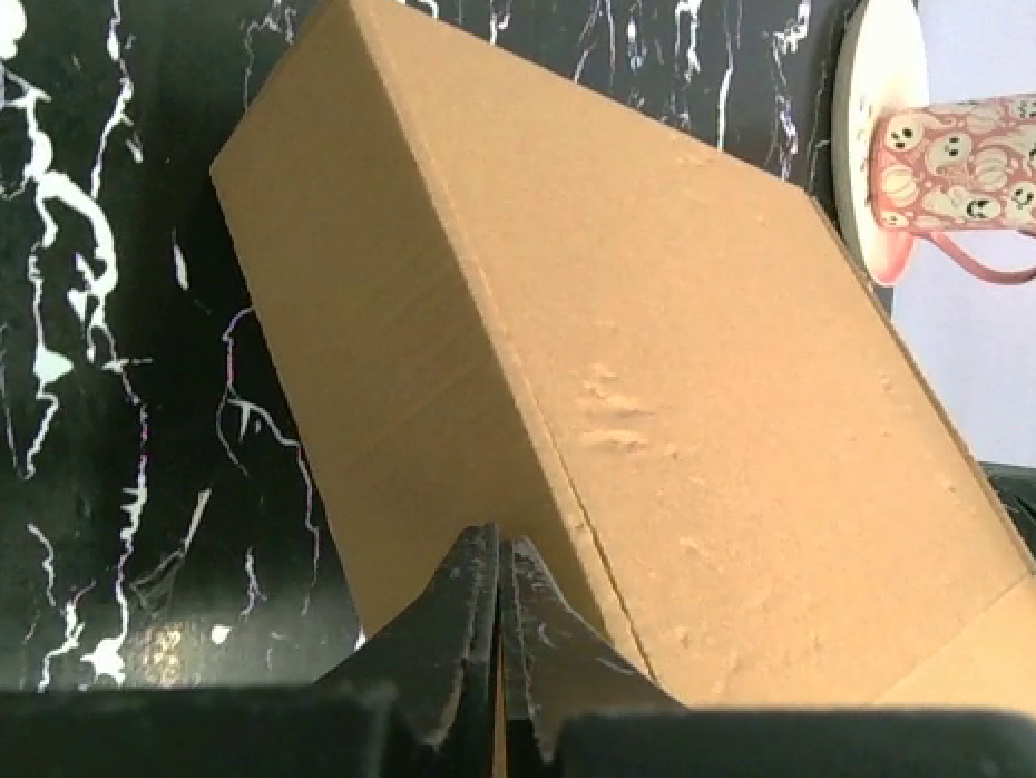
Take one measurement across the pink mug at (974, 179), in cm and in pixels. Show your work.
Actual span ≈ 12.6 cm
Edges: (974, 101), (974, 275)
Apparent span = 275 − 101 = 174 px
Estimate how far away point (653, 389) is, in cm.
18.3
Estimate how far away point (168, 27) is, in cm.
20.2
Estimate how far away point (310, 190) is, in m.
0.179
